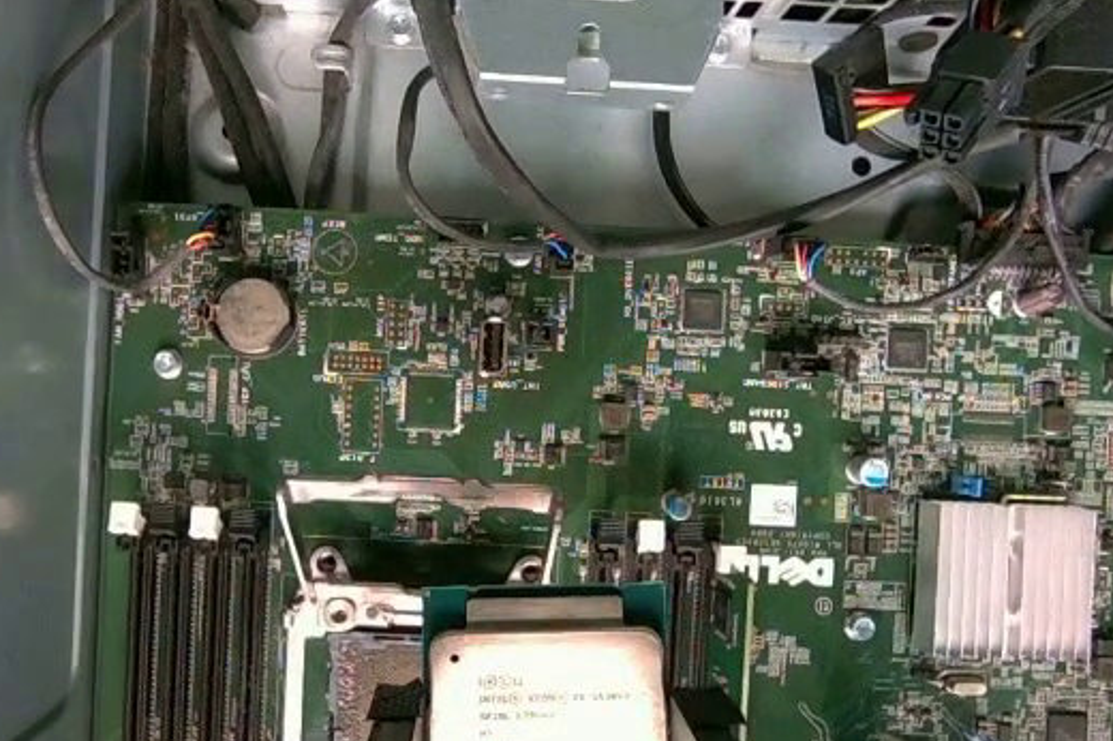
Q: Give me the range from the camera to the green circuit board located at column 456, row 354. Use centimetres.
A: 23 cm
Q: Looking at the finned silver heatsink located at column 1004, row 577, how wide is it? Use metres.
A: 0.05 m
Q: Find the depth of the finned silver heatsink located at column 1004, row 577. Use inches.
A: 9 in
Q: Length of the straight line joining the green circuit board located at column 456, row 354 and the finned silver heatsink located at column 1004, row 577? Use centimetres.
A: 16 cm
